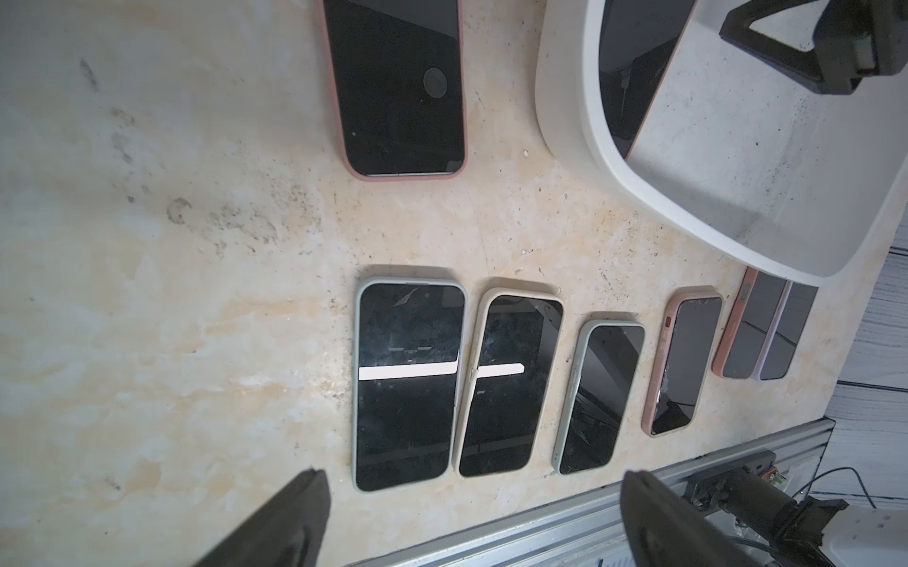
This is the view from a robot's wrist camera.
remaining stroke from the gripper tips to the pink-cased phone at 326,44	137 millimetres
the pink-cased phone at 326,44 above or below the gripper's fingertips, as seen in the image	above
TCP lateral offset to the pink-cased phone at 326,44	left 70 millimetres
